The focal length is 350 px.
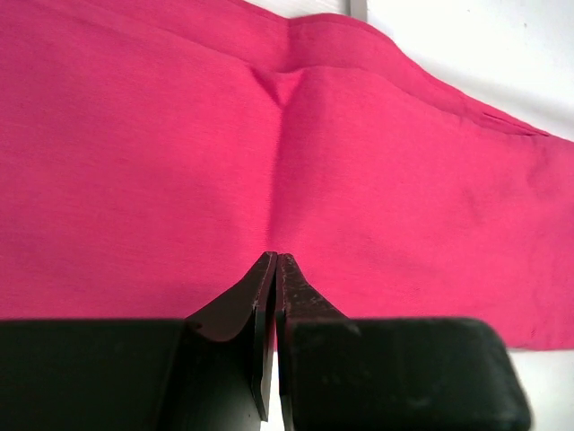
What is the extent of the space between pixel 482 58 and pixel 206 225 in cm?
32.2

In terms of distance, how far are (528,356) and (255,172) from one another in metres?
0.318

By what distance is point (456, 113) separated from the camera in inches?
12.47

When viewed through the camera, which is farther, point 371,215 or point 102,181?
point 371,215

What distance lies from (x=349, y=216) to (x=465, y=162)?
0.138 metres

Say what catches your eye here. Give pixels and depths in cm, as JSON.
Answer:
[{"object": "trousers", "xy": [404, 180], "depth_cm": 27.9}]

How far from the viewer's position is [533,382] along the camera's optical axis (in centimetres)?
33.5

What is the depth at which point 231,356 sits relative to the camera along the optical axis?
47 mm

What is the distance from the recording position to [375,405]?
1.12 inches

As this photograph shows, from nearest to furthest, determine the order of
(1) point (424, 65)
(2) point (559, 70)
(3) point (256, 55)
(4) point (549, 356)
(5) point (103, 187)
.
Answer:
1. (5) point (103, 187)
2. (3) point (256, 55)
3. (1) point (424, 65)
4. (4) point (549, 356)
5. (2) point (559, 70)

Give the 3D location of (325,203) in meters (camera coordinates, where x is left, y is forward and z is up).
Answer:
(-0.025, 0.246, 0.012)

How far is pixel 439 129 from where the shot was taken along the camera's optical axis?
30.1 centimetres

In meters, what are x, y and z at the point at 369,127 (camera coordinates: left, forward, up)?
(-0.060, 0.264, 0.070)

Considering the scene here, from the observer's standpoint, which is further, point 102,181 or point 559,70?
point 559,70

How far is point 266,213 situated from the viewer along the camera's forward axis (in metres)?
0.237

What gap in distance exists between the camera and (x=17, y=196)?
18.2 cm

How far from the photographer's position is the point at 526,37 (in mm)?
379

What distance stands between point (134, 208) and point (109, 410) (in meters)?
0.193
